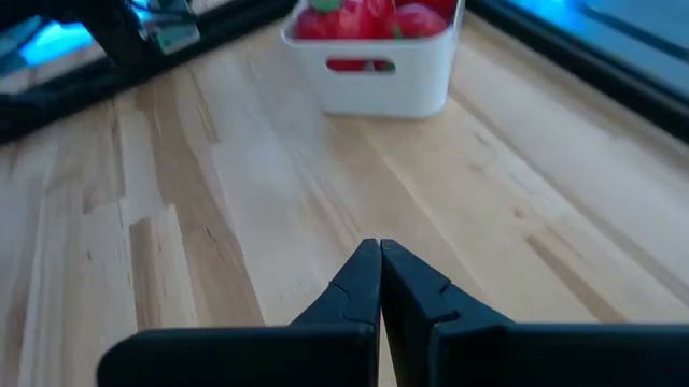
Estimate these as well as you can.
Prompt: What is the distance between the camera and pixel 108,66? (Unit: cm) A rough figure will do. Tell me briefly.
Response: The depth is 44 centimeters.

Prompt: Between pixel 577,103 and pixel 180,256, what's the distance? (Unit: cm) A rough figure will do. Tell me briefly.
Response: Roughly 35 centimeters in a straight line.

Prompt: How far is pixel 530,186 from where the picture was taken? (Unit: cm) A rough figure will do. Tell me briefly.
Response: Close to 25 centimeters.

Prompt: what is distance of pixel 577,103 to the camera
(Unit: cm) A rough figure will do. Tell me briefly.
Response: I'd estimate 29 centimeters.

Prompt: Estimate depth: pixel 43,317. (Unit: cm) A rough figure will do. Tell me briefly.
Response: I'd say 27 centimeters.

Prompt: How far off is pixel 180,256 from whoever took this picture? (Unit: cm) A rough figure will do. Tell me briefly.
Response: Estimated at 28 centimeters.

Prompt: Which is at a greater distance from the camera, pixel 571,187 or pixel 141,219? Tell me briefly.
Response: Pixel 141,219 is more distant.

